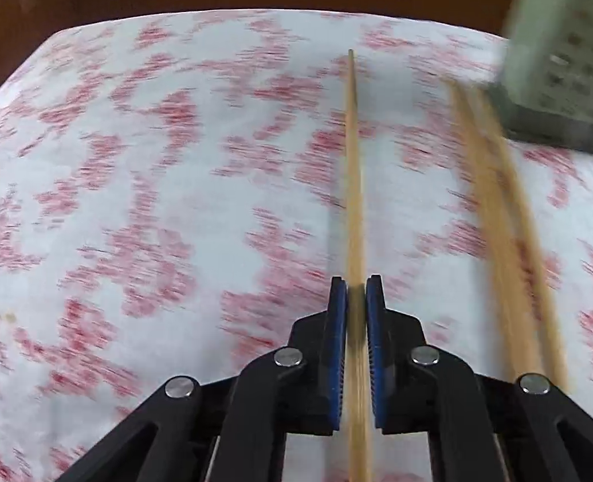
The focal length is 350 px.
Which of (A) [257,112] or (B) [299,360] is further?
(A) [257,112]

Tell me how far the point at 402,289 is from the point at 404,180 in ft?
0.182

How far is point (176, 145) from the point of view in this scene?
175 mm

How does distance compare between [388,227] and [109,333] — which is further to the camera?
[388,227]

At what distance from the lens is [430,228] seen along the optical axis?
14.4 centimetres

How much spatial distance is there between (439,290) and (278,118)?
120mm

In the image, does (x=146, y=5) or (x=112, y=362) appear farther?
(x=146, y=5)

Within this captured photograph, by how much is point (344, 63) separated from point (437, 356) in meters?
0.193

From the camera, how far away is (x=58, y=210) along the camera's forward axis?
155mm

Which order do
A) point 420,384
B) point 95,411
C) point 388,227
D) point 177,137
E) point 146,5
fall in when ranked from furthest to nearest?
point 146,5, point 177,137, point 388,227, point 95,411, point 420,384

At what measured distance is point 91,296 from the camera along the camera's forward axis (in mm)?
132

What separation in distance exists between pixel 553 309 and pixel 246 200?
14.0cm

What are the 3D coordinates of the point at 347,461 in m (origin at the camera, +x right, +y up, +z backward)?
(0.013, -0.073, -0.099)

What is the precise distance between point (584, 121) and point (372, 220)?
149 mm

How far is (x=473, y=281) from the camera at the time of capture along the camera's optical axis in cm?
13.0

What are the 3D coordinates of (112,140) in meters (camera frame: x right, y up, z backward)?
(-0.109, 0.053, -0.180)

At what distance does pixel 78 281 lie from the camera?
0.135 meters

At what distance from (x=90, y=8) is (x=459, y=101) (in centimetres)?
168.8

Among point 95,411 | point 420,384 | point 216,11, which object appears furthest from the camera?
point 216,11

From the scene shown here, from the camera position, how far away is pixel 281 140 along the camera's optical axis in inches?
6.82

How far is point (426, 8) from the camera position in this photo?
3.357 feet

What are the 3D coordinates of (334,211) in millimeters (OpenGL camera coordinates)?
(16, 13, -150)

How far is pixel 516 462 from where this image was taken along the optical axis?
0.174 ft
